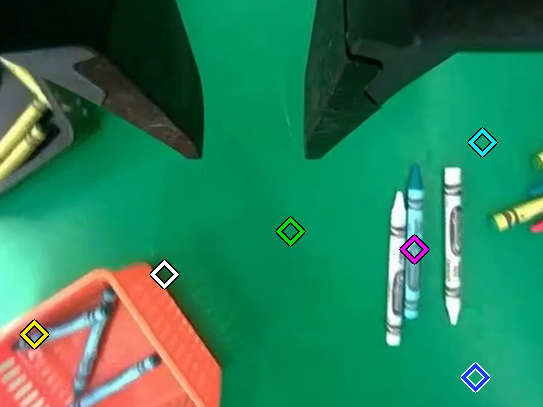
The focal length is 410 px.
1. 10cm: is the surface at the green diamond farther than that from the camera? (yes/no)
yes
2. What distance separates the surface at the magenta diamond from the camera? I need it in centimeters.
23.0
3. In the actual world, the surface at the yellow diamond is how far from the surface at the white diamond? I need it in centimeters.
10.0
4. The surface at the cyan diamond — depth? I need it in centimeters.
21.9
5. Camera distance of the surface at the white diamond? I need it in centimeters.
26.5
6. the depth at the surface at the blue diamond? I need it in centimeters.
24.7
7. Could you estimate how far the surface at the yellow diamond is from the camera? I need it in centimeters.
27.6
